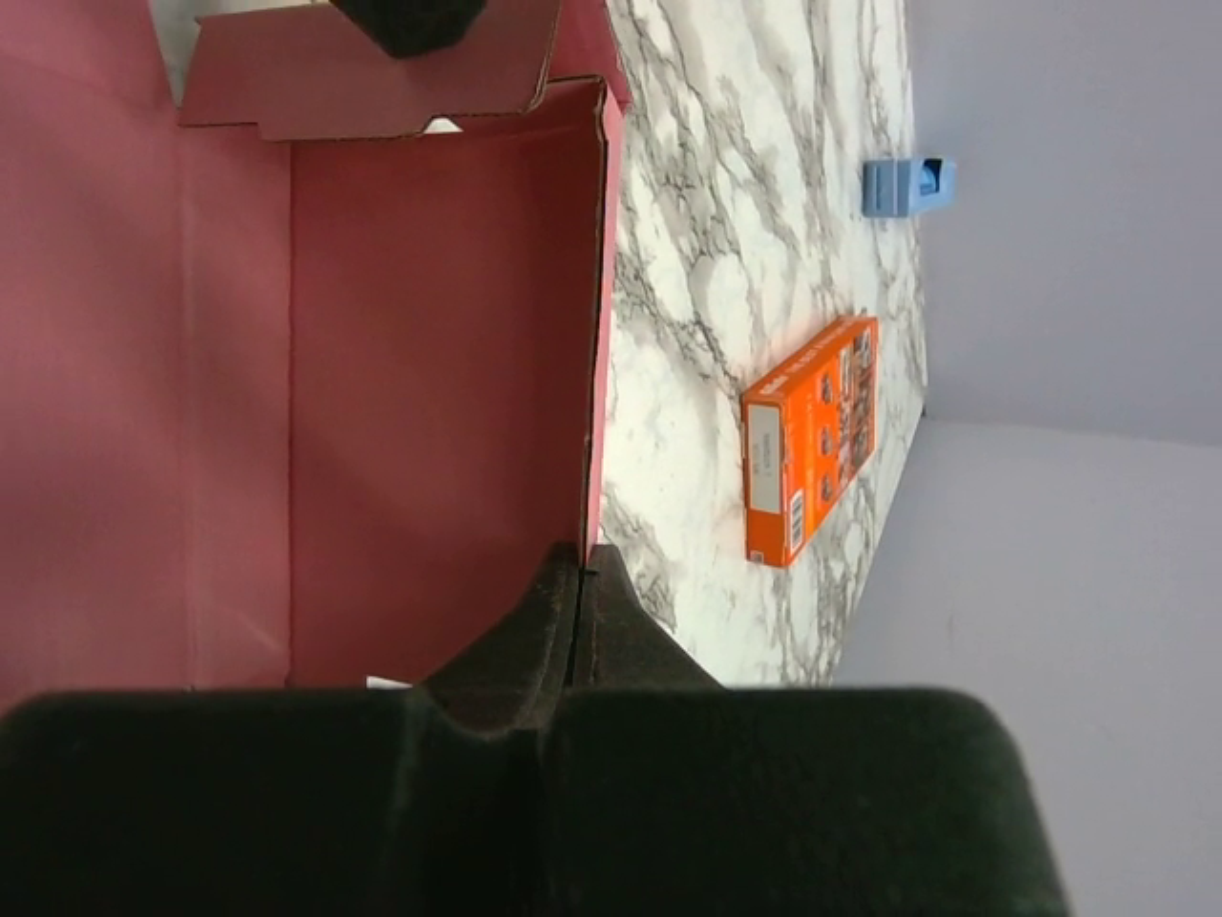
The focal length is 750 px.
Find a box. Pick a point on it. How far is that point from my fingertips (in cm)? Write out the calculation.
Where the fingertips would meet: pixel (585, 561), depth ≈ 14.9 cm
Box: pixel (808, 415), depth ≈ 40.3 cm
Ahead = object depth - fingertip depth = 40.3 - 14.9 = 25.4 cm
Right of the fingertips ≈ 10.9 cm
Down from the fingertips ≈ -4.5 cm
Straight-line distance = √(ahead² + right² + down²) = √(25.4² + 10.9² + (-4.5)²) = 28.0 cm
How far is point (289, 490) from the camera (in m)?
0.17
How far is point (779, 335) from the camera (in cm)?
42.0
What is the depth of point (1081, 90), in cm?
54.8
